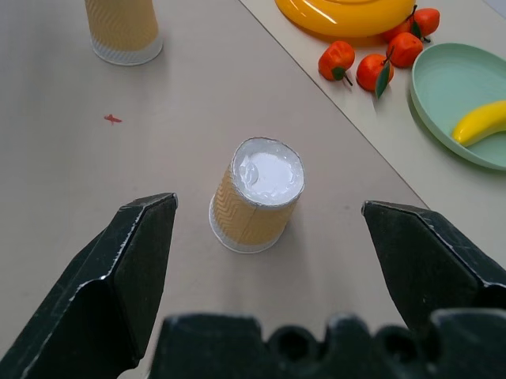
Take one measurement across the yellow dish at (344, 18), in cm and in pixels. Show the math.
True size ≈ 15.3 cm
Endpoints: (289, 18), (405, 18)
Apparent size = 405 − 289 = 116 px
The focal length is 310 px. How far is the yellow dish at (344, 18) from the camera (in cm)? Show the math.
Distance = focal length × true size ÷ apparent size = 310 × 15.3 ÷ 116 = 40.9 cm
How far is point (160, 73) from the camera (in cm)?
33.2
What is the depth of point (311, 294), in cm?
25.8
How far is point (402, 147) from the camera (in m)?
0.348
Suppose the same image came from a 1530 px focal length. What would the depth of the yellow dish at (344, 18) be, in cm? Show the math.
Distance = focal length × true size ÷ apparent size = 1530 × 15.3 ÷ 116 = 201.8 cm
